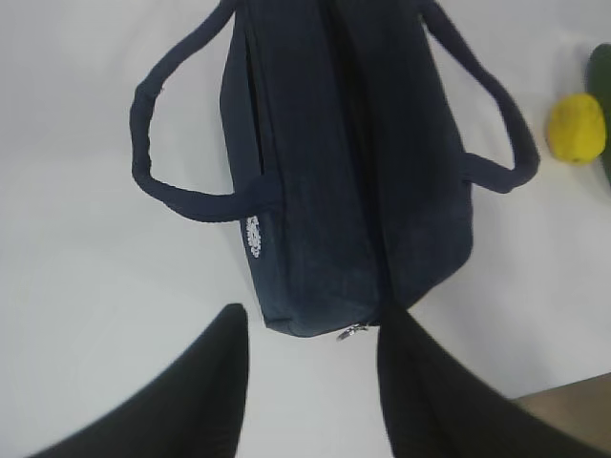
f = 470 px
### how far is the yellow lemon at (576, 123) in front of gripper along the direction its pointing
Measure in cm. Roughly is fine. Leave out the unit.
35

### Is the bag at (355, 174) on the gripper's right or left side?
right

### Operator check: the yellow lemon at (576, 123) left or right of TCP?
right

